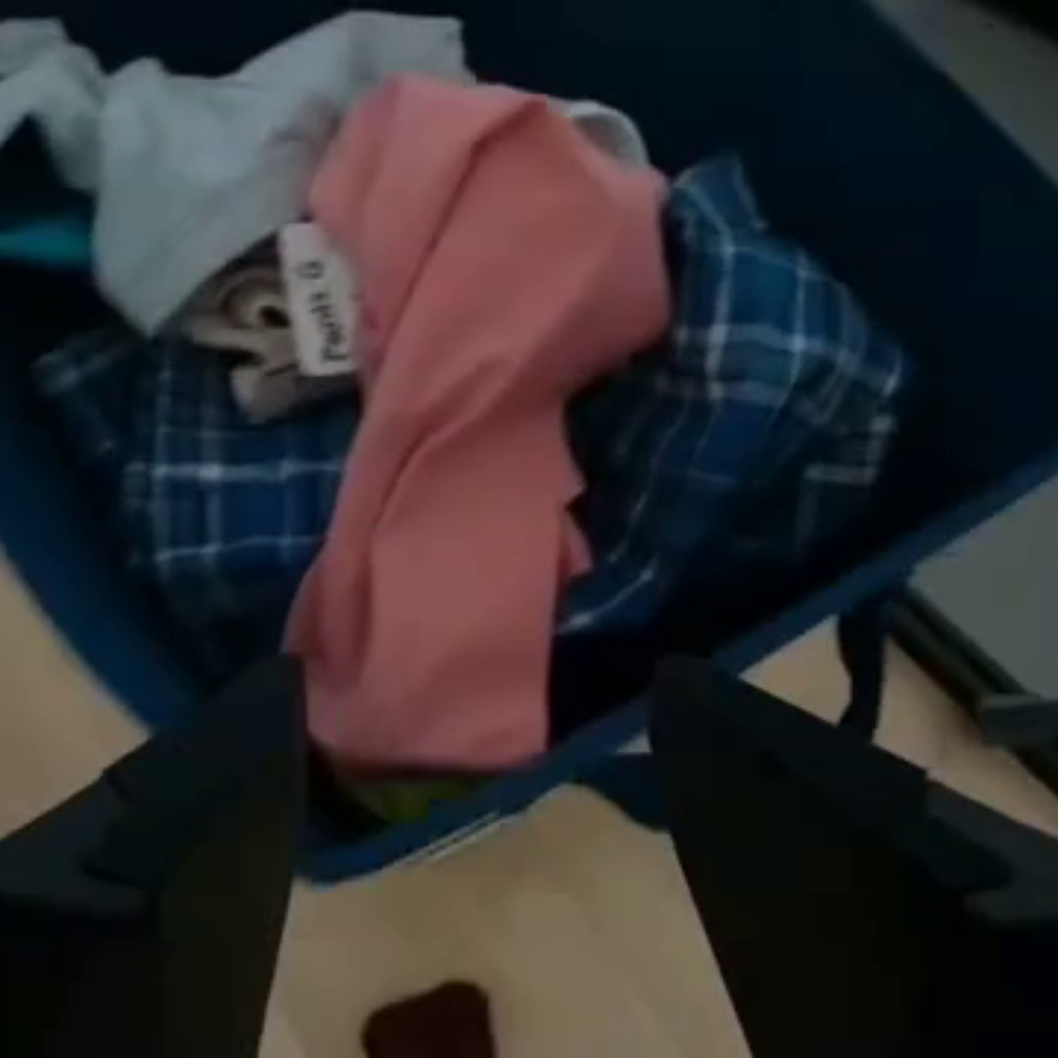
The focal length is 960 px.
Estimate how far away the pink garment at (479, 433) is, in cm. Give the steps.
Actual span ≈ 20.6 cm
Endpoints: (461, 771), (498, 87)
Span in pixels = √((498 - 461)² + (771 - 87)²) = 685 px
Distance from the camera = focal length × actual span / span in pixels = 960 × 20.6 / 685 = 28.9 cm
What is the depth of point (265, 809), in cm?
8.3
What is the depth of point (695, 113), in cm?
37.8
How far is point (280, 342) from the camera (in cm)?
31.7
